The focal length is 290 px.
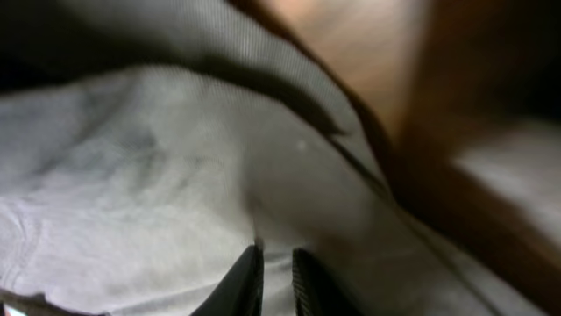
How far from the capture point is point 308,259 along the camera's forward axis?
8.0 centimetres

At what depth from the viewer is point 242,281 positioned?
6.7 centimetres
